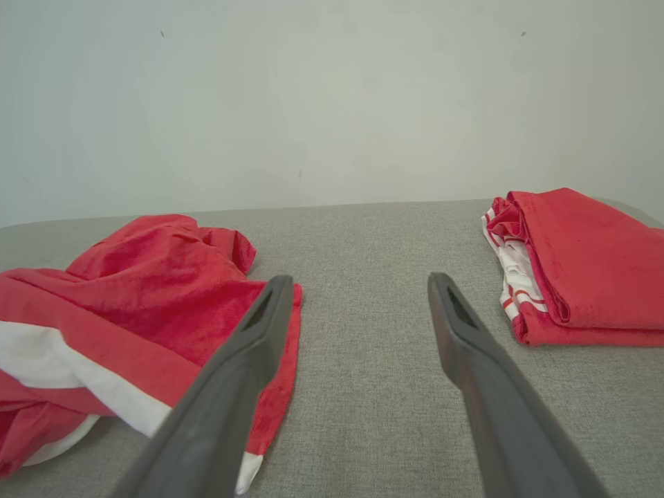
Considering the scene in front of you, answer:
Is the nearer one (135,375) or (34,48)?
(135,375)

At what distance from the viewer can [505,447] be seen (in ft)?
0.182

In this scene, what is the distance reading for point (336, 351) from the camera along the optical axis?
23.5cm

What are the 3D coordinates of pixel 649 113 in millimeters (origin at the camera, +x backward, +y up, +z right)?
(-508, 232, 531)

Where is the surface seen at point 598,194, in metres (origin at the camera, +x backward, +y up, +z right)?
(-0.581, 0.105, 0.499)

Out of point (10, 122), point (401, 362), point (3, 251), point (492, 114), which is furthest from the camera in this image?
point (10, 122)

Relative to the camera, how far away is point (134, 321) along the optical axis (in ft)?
0.736

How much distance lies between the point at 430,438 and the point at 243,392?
0.148m

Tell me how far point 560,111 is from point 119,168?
81.4cm

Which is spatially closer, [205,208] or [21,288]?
[21,288]

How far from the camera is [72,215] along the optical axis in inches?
30.56

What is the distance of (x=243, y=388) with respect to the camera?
0.073 metres

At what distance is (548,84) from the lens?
1.709 feet

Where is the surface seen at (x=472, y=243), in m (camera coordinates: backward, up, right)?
(-0.333, 0.007, 0.144)

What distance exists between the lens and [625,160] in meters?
0.547

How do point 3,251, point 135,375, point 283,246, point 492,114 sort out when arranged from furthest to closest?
1. point 492,114
2. point 3,251
3. point 283,246
4. point 135,375

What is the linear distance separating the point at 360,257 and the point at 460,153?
0.376 meters

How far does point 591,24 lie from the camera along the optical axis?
475 mm

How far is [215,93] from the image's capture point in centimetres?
61.5

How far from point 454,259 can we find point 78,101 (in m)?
0.720

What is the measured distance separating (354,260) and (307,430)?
0.170 m

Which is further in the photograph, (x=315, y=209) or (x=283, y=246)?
(x=315, y=209)

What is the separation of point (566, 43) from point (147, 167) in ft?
2.488
